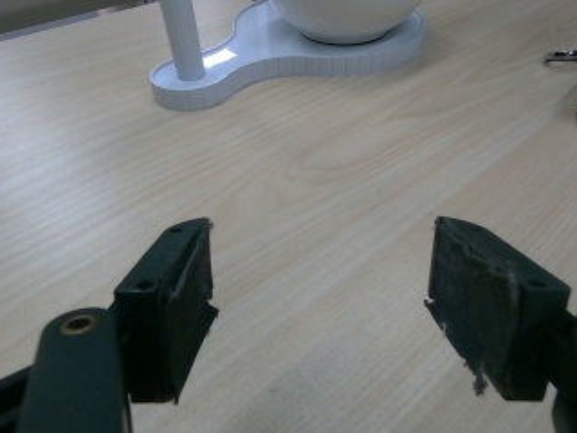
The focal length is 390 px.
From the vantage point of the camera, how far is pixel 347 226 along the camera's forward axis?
0.189m

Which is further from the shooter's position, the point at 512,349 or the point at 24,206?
the point at 24,206

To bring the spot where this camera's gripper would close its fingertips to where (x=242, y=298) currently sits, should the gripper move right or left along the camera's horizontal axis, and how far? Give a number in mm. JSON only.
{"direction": "left", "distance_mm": 29}

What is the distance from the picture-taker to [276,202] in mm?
202

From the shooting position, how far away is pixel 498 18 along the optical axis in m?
0.378

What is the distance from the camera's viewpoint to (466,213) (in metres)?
0.193

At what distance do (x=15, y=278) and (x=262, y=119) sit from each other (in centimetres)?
16.3

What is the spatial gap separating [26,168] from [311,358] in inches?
7.85

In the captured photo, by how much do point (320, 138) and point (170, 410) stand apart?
0.170 meters

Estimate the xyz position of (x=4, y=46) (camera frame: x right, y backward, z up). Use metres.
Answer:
(-0.264, -0.362, 0.159)

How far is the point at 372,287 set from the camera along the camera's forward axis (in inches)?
6.43

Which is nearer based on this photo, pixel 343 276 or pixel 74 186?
pixel 343 276

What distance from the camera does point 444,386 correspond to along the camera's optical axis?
133 millimetres

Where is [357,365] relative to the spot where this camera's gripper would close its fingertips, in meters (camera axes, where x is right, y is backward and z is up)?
(0.015, -0.026, -0.046)

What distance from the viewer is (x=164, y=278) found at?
72 millimetres

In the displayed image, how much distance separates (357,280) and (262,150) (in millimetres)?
106

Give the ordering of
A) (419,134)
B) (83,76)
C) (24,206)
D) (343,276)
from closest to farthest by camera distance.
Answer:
1. (343,276)
2. (24,206)
3. (419,134)
4. (83,76)

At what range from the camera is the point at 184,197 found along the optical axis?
0.677ft

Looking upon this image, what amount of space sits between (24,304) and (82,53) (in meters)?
0.270

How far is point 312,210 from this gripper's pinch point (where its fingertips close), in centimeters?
8.4

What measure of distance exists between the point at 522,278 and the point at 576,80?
11.69 inches

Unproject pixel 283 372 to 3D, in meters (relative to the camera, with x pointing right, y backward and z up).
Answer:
(-0.002, -0.139, -0.055)

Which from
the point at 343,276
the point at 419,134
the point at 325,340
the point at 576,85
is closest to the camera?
the point at 325,340

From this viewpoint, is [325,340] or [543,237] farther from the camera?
[543,237]

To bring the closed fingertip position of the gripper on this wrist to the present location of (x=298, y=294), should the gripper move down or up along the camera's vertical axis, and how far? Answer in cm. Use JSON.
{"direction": "down", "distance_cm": 2.5}

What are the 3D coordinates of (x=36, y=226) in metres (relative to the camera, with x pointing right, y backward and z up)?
(-0.125, -0.193, -0.005)

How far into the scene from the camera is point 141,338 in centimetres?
6.9
